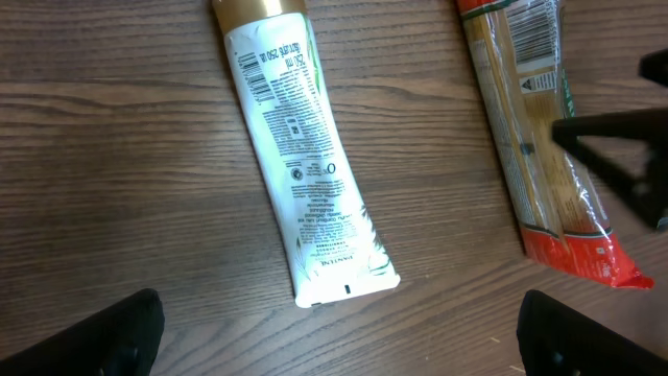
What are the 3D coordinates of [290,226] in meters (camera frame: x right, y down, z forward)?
(-0.030, 0.024, 0.225)

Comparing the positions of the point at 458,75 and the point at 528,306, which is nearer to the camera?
the point at 528,306

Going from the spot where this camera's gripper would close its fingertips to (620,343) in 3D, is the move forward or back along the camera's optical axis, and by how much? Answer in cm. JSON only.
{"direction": "back", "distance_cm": 3.0}

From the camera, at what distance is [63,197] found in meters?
0.19

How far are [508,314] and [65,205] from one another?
37.6 cm

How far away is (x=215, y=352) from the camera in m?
0.24

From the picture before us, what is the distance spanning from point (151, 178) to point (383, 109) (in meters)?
0.16

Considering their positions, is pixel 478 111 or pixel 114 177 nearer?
pixel 114 177

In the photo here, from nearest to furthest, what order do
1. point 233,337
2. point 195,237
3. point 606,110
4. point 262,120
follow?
point 262,120 → point 195,237 → point 233,337 → point 606,110

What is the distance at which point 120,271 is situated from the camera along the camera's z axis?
0.21 m

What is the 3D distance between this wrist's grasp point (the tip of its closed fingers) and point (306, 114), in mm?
122

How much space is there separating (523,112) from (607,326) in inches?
12.47

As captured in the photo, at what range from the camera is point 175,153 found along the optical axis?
20.8 centimetres

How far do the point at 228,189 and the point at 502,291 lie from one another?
0.27 metres

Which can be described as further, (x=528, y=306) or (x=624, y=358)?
(x=528, y=306)

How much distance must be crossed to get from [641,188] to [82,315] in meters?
0.33

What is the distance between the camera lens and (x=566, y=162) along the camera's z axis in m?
0.24

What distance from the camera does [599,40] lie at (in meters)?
0.30

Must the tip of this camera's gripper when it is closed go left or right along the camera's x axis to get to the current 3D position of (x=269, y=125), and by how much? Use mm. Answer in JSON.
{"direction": "left", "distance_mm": 38}

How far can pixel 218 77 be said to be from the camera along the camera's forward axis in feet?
0.68

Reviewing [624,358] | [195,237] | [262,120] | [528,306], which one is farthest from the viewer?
[195,237]

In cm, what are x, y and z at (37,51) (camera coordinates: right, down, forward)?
(-15.7, -7.3, 17.7)

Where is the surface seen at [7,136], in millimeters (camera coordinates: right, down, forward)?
(-176, -28, 180)

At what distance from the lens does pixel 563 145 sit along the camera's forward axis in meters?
0.21

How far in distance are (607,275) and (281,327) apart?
250 mm

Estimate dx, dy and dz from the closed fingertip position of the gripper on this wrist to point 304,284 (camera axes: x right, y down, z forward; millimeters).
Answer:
(-21, 32, 140)

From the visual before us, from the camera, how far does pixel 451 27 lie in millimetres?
252
